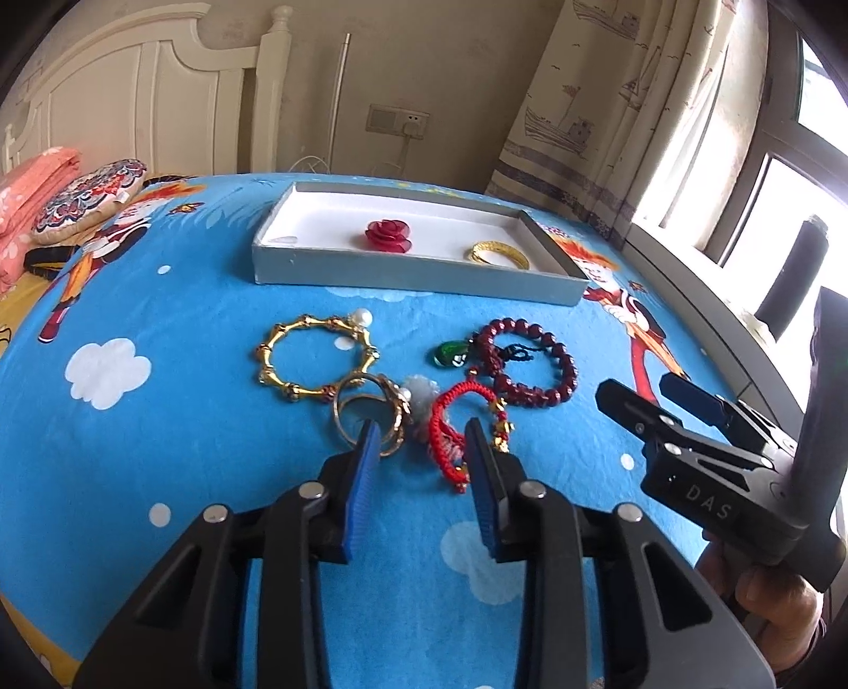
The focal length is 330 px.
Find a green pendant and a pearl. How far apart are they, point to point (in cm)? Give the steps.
Green pendant: pixel (451, 355), depth ≈ 20.9 cm
Pearl: pixel (360, 317), depth ≈ 21.1 cm
Offset across the image ≈ 6.4 cm
Depth offset = 21.1 - 20.9 = 0.2 cm
Total distance = √(offset across the image² + depth offset²) = √(6.4² + 0.2²) = 6.4 cm
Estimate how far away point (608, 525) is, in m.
0.064
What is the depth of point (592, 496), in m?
0.159
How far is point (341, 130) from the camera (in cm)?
79.1
